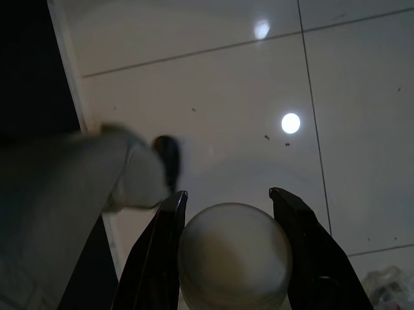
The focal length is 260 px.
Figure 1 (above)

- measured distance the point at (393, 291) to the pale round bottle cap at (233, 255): 834 millimeters
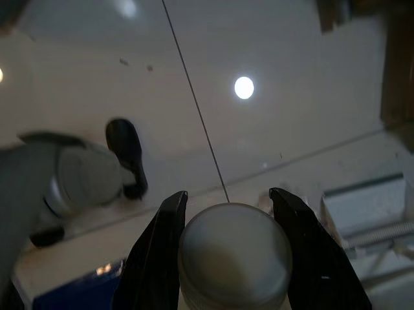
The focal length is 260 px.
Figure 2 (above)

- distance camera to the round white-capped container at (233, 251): 77 millimeters
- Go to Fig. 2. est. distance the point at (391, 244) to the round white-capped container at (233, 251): 586 millimeters
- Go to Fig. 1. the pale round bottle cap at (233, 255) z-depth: 77 millimeters
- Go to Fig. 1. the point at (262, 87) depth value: 641 millimeters
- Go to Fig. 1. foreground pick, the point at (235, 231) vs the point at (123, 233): The point at (235, 231)
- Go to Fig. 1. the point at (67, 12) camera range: 614 millimeters
